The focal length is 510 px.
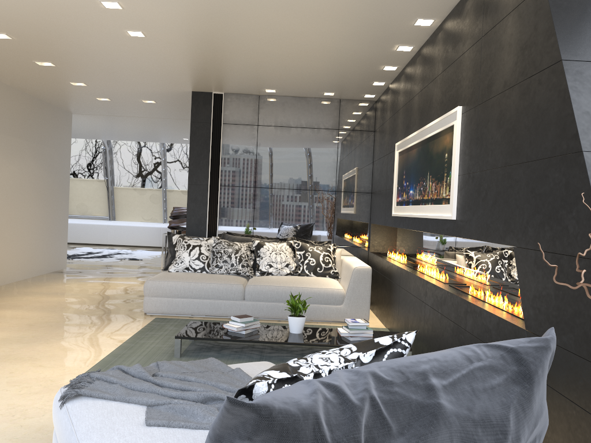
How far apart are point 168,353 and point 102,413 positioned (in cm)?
239

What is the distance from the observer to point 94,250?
13.2 m

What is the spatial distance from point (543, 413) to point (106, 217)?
15206 millimetres

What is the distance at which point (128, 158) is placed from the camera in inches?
581

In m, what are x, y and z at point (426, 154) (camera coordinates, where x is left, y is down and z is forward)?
(-1.14, -0.58, 4.45)

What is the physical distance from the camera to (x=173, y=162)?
583 inches

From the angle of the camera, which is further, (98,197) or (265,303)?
(98,197)

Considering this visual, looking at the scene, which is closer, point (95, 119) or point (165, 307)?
point (165, 307)

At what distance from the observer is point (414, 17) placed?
4134mm

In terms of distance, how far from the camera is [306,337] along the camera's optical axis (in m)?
4.45

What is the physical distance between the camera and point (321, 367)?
1393 millimetres

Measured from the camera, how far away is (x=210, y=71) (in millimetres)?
6116

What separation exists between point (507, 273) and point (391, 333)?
147cm

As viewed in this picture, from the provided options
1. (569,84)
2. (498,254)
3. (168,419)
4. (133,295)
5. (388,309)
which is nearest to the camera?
(168,419)

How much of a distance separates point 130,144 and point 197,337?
1144 centimetres

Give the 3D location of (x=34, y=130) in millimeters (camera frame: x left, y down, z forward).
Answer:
(4177, -1454, 8187)

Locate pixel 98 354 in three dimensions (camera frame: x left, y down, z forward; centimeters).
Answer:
(166, 112, 432)

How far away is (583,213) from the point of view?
2086 mm

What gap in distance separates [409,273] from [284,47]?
253cm

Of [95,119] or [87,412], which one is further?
[95,119]

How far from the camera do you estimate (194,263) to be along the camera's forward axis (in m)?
6.38

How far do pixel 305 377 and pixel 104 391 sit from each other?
1311 millimetres

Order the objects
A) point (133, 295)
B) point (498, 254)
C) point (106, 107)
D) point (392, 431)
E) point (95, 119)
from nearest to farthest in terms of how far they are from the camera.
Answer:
point (392, 431), point (498, 254), point (133, 295), point (106, 107), point (95, 119)
